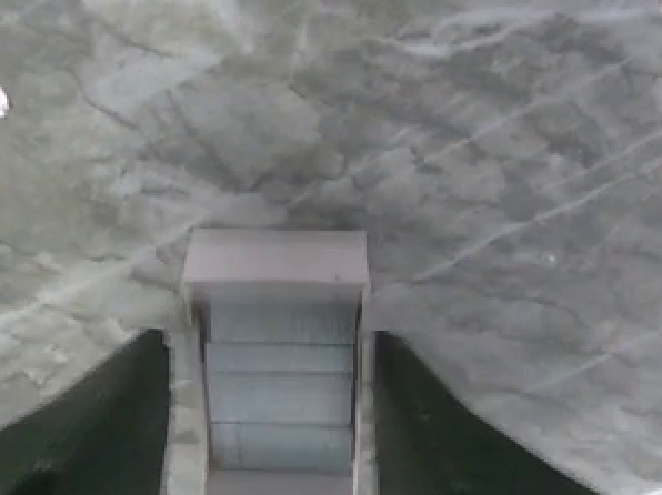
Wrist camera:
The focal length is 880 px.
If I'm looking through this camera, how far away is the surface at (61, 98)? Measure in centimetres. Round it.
14 centimeters
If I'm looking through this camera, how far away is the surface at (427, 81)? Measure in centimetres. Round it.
14 centimeters
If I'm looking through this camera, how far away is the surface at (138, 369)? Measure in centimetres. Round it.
12 centimeters
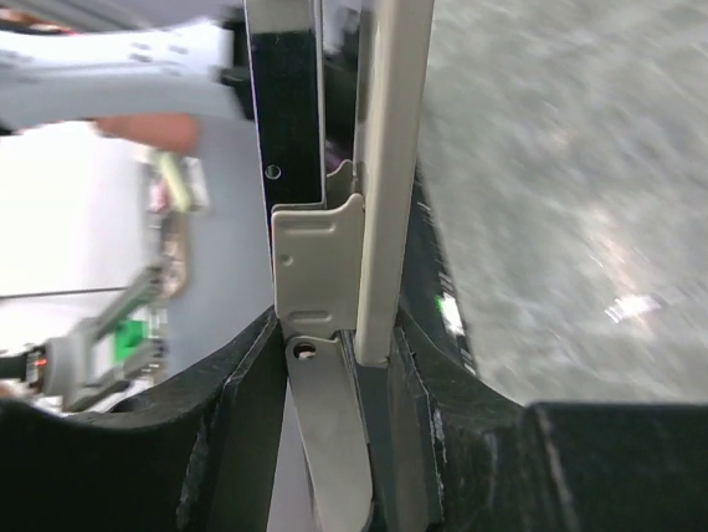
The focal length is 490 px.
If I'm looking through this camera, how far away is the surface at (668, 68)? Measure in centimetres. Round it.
29 centimeters
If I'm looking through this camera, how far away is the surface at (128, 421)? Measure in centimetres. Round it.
6 centimeters
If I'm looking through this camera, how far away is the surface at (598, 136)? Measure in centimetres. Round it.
31 centimeters
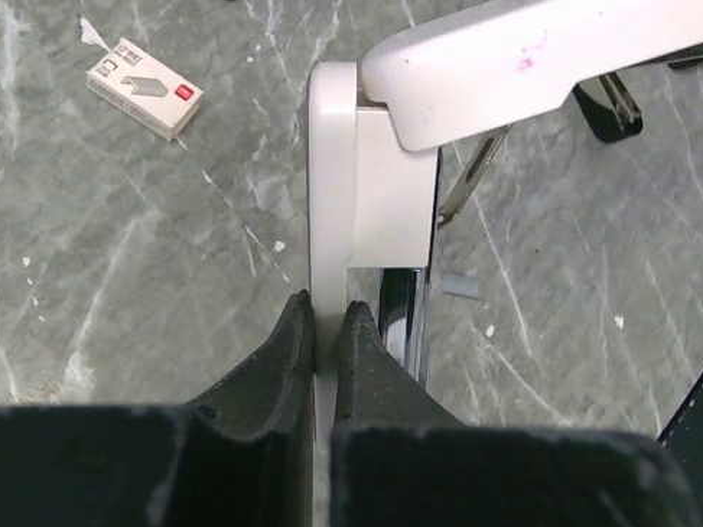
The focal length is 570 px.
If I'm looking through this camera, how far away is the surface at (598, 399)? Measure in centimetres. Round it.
37 centimeters
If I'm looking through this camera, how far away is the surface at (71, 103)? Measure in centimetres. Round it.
31 centimeters
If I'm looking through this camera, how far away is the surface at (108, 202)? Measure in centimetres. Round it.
30 centimeters
